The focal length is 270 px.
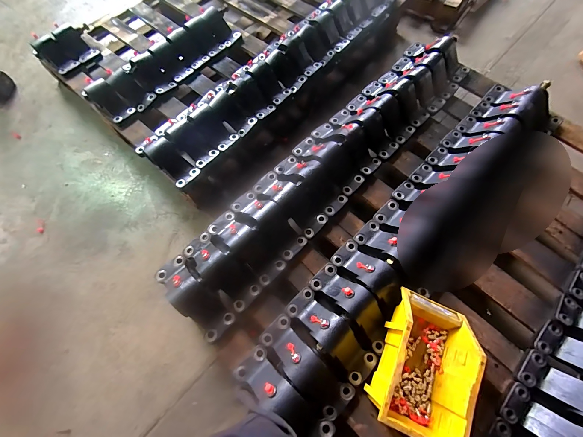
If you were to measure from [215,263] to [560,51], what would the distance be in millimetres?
1615

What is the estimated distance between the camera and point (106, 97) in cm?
91.8

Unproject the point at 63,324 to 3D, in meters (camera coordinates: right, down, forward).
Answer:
(-0.675, 0.316, 0.785)

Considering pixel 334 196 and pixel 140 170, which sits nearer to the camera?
pixel 334 196

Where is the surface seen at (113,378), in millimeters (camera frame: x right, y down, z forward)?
(-458, 410, 680)

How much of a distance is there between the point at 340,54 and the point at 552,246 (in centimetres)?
90.2

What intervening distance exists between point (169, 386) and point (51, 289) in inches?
20.66

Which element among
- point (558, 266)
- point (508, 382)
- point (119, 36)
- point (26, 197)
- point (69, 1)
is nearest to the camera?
point (508, 382)

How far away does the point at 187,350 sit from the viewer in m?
0.732

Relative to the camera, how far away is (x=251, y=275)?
67.0 cm

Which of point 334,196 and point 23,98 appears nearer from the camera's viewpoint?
point 334,196

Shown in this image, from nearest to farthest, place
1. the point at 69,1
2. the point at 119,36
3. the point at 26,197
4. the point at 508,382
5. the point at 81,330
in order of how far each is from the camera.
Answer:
the point at 508,382
the point at 81,330
the point at 26,197
the point at 119,36
the point at 69,1

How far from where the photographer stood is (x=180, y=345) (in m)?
0.735

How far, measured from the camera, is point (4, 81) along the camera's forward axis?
1.170 metres

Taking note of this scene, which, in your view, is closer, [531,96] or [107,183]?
[531,96]

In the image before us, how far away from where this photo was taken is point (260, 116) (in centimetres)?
86.3

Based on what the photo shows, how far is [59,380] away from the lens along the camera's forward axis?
28.06 inches

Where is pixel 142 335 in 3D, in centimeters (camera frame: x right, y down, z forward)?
(-41.6, 32.9, 74.3)

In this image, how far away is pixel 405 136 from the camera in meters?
0.822

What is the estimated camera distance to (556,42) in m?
1.158

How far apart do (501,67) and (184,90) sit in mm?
1316

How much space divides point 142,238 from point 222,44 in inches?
31.08

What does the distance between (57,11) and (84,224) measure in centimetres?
141.5
